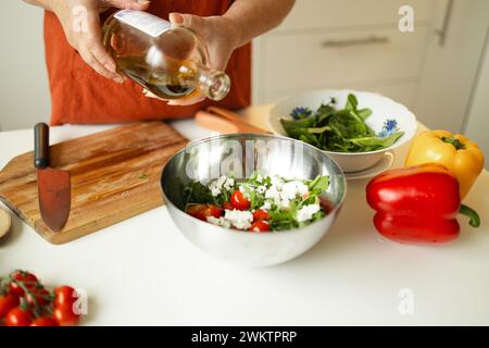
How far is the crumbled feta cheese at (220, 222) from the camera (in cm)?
77.1
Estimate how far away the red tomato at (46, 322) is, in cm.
68.0
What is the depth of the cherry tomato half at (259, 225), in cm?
75.9
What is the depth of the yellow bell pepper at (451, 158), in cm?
91.9
